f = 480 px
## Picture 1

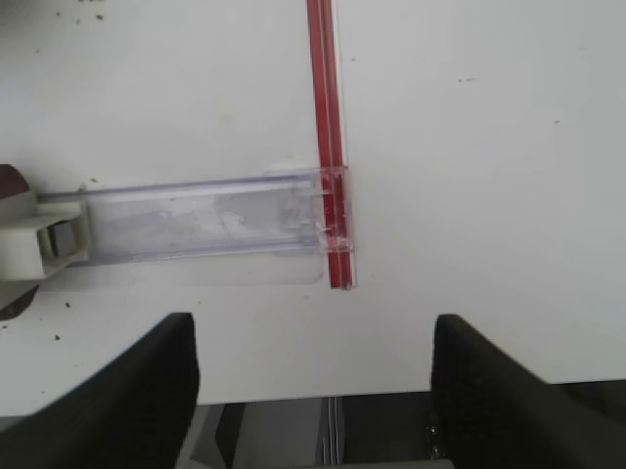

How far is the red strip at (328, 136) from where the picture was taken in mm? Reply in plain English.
Maybe 207 mm.

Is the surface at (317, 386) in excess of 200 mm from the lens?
yes

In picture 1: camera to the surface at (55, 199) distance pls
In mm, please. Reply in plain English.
The depth is 212 mm.

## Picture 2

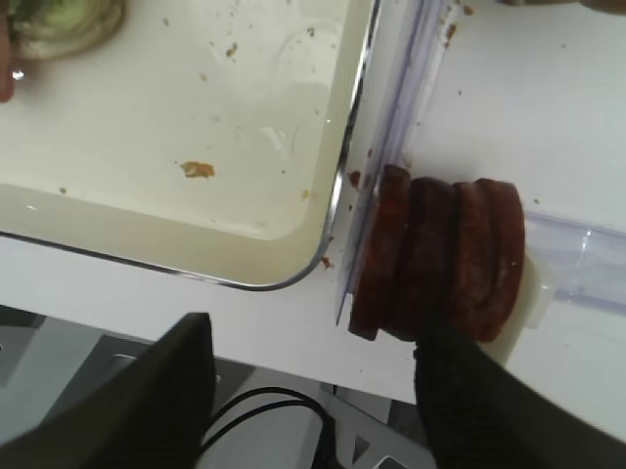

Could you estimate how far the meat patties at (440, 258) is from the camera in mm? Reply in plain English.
The meat patties at (440, 258) sits about 140 mm away.

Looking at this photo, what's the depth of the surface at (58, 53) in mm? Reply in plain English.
165 mm.

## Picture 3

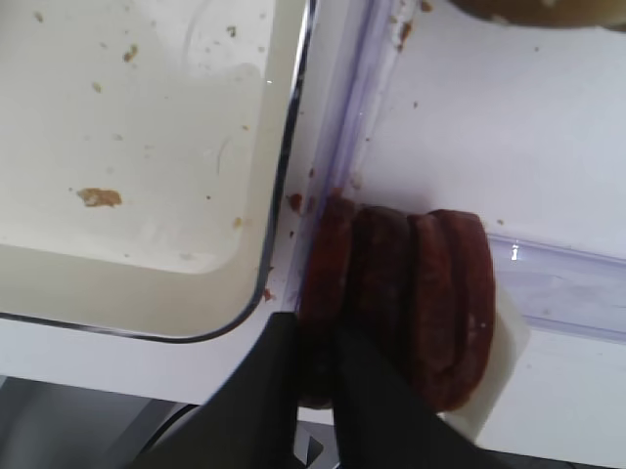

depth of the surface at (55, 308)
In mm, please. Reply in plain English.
It's roughly 156 mm from the lens.

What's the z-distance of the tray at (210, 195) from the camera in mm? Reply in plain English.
About 158 mm from the camera.

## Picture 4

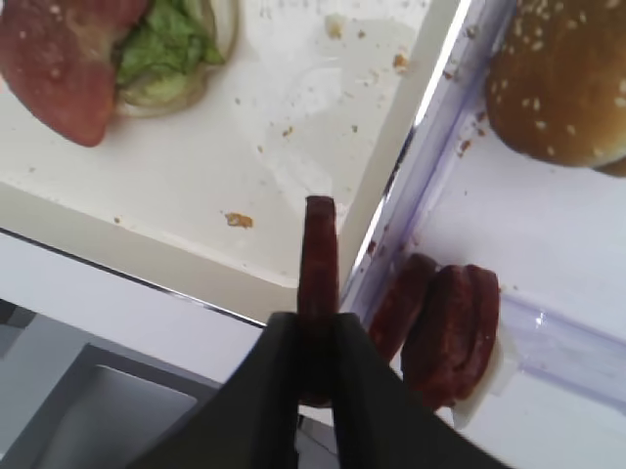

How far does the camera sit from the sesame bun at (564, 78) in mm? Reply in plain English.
128 mm, roughly.

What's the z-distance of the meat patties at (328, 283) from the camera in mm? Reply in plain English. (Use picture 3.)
Roughly 111 mm.

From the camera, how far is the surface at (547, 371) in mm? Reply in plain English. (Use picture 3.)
200 mm or so.

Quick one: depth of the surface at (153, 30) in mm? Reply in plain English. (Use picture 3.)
Depth: 133 mm.

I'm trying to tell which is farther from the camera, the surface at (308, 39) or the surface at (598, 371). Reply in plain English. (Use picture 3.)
I think the surface at (598, 371).

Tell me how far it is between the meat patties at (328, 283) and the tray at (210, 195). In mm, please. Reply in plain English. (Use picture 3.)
Around 64 mm.

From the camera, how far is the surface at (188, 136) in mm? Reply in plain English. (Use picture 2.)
Roughly 190 mm.

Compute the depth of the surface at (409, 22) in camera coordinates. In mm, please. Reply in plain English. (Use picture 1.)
Looks like 197 mm.

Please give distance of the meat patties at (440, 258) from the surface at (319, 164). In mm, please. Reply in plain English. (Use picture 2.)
Estimated: 68 mm.

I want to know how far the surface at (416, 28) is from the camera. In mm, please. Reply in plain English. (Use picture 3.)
Its depth is about 134 mm.

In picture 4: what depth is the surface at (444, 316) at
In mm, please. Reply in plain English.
I'd say 178 mm.

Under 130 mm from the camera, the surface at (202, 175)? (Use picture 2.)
no

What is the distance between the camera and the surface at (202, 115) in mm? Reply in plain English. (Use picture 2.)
About 185 mm.

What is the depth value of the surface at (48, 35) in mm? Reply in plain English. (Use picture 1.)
It's roughly 199 mm from the lens.

